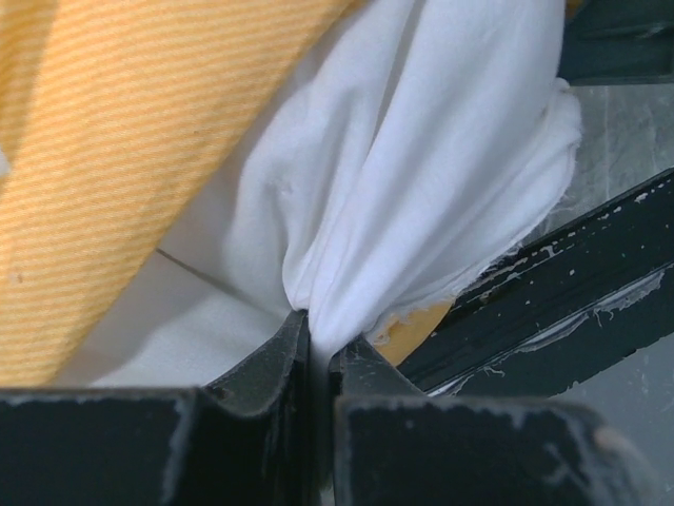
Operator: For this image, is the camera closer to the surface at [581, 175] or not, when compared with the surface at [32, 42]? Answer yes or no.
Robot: No.
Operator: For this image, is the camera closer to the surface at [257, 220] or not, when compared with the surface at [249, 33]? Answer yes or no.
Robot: No.
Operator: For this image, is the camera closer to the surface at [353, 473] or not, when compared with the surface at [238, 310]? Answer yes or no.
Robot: Yes.
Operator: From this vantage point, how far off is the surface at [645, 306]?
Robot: 35.2 cm.
